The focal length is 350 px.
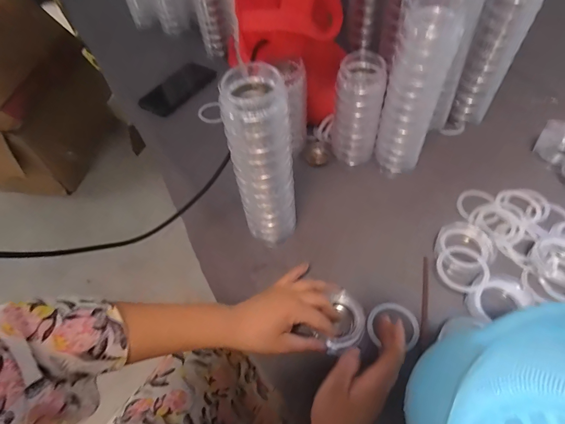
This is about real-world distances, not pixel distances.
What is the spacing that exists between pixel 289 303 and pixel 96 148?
1.481 metres

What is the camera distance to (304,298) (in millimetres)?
390

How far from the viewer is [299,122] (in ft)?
1.740

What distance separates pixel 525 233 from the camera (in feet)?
1.536

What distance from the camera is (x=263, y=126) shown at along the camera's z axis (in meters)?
0.330

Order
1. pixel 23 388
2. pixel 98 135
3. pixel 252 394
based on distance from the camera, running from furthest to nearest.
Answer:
1. pixel 98 135
2. pixel 252 394
3. pixel 23 388

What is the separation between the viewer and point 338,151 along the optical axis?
573mm

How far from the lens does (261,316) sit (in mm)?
363

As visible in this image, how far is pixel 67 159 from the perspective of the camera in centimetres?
148.5

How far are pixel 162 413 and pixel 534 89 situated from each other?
197.8 centimetres

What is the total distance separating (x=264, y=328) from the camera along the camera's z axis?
1.178 feet

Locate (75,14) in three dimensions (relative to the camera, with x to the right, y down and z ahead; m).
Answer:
(-0.699, -0.666, 1.175)

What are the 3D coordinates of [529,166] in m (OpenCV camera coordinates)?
(0.400, -0.073, 0.564)

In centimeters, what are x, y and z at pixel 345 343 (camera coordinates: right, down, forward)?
(7.1, 14.7, 38.7)

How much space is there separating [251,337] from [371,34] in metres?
0.565

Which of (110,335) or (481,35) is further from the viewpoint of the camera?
(481,35)

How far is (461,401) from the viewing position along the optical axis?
324 millimetres

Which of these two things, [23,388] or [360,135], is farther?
[360,135]

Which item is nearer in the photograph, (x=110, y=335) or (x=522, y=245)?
(x=110, y=335)

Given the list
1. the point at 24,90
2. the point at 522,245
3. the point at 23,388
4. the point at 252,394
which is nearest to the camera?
the point at 23,388

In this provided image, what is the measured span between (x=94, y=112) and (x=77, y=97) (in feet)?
0.317

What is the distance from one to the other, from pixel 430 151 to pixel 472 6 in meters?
0.220

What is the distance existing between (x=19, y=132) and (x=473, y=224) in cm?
151.6
